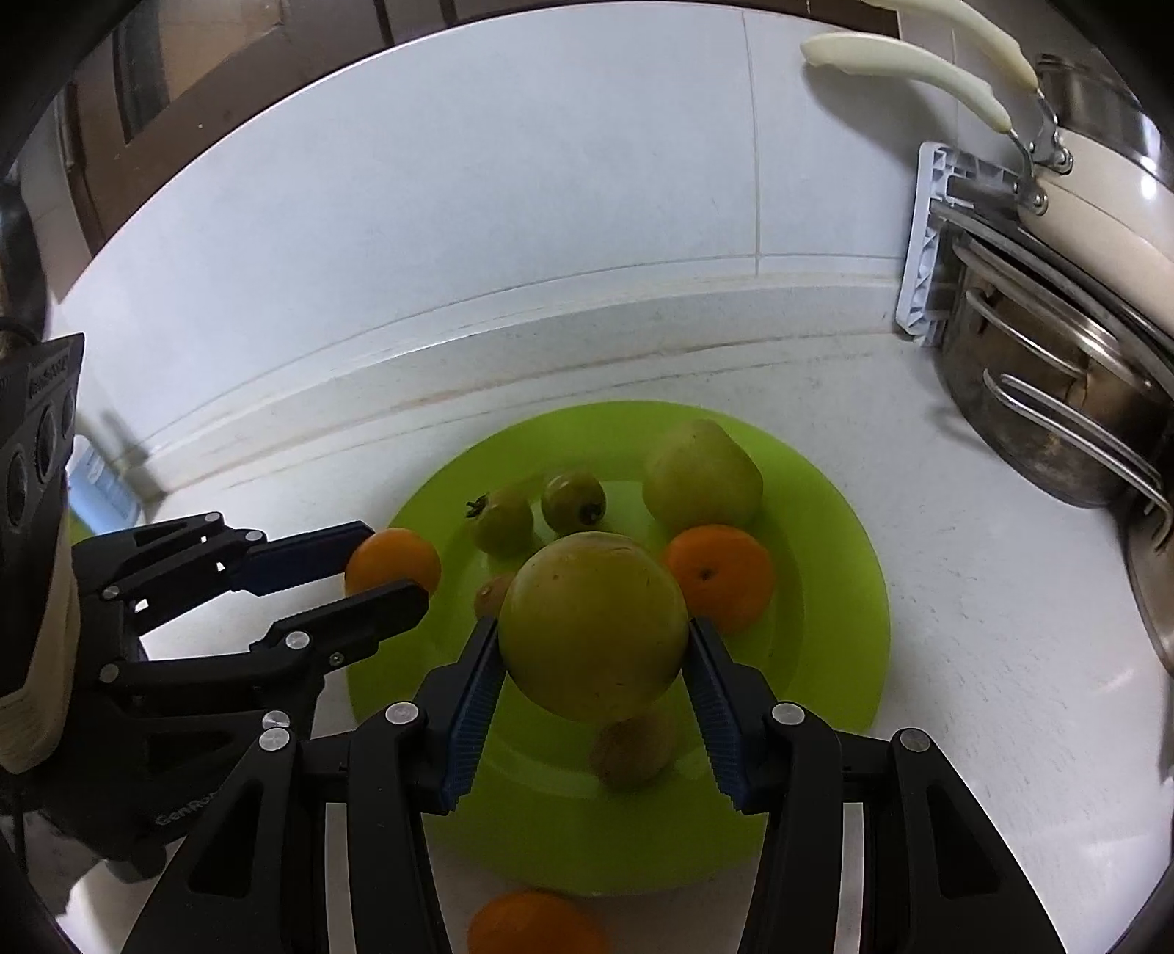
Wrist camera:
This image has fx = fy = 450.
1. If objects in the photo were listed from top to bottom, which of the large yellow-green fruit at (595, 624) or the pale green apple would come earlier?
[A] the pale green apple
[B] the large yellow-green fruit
A
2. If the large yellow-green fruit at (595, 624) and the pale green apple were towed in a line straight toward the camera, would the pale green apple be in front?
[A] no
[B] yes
A
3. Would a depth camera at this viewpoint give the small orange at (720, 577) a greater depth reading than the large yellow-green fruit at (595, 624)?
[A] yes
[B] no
A
